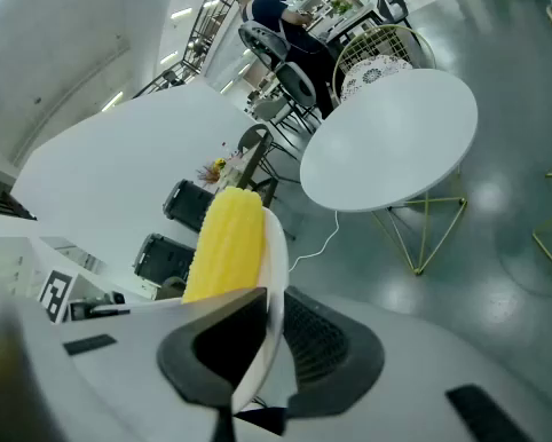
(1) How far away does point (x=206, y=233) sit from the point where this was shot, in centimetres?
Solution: ~13.5 centimetres
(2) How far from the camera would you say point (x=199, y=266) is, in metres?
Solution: ~0.129 metres
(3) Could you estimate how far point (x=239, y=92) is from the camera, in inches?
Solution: ~181.9 inches
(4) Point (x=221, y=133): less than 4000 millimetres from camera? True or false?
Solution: true
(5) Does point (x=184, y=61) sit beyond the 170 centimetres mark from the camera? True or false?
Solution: true
